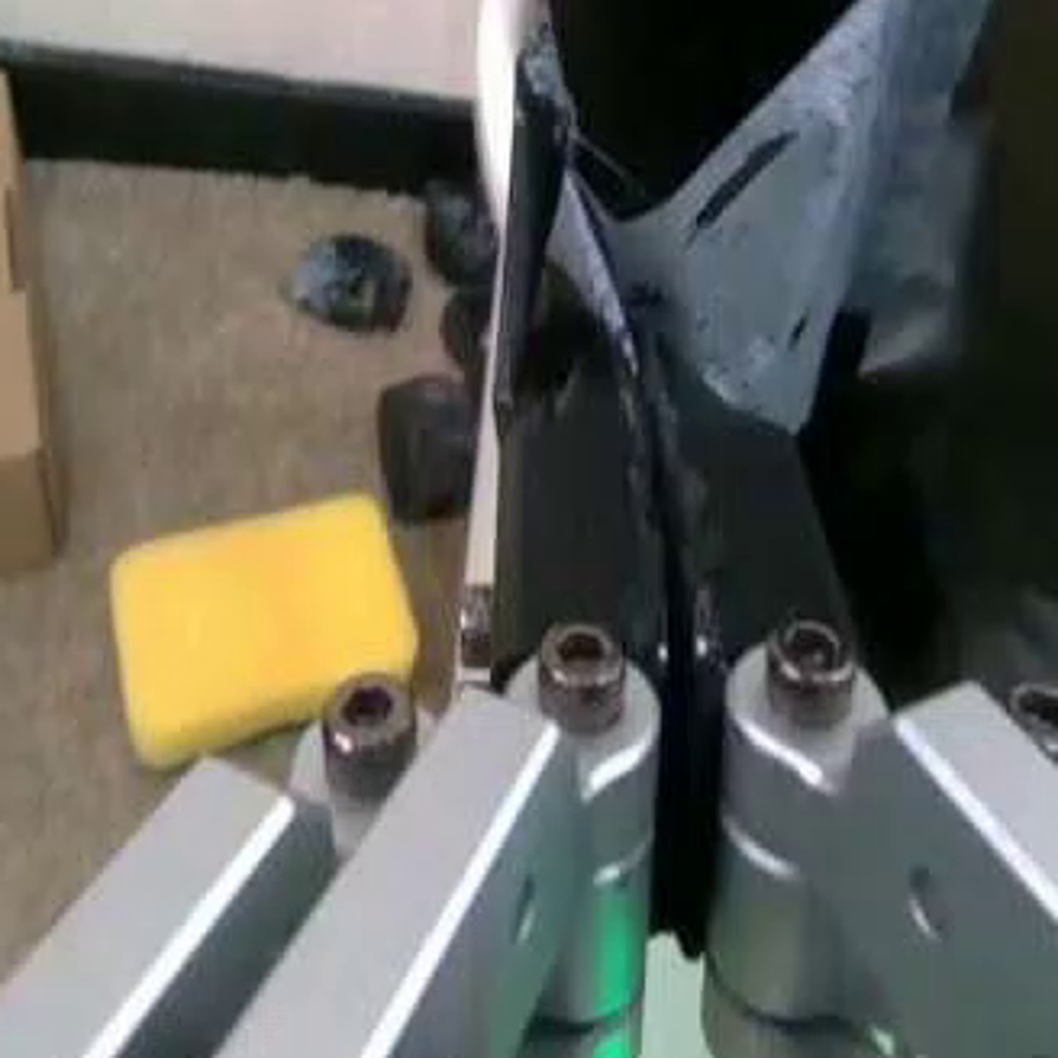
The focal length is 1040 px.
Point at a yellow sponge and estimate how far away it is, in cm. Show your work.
Location: (262, 620)
Edges: (117, 667), (401, 580)
Size in pixels = √((401 - 117)² + (667 - 580)²) = 297 px
Actual size ≈ 11.4 cm
Depth = focal length · actual size / size in pixels = 1040 · 11.4 / 297 = 39.9 cm
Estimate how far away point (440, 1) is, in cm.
53.7
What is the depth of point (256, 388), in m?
0.510
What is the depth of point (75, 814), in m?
0.367
